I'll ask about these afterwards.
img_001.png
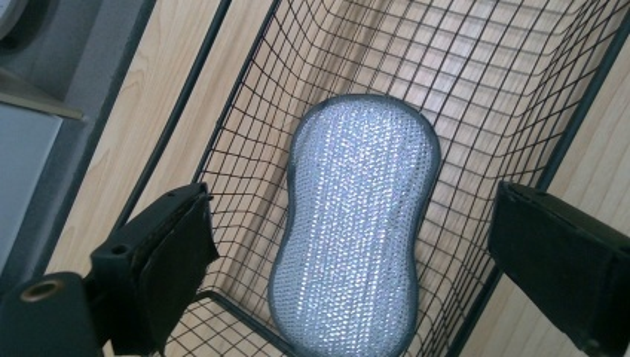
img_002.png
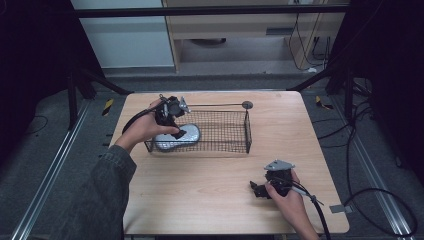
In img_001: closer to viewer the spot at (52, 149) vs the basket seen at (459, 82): the basket seen at (459, 82)
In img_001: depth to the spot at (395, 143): 7.7 inches
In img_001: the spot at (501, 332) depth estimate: 7.5 inches
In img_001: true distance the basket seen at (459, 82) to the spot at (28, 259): 64.1 inches
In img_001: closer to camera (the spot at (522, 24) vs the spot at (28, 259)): the spot at (522, 24)
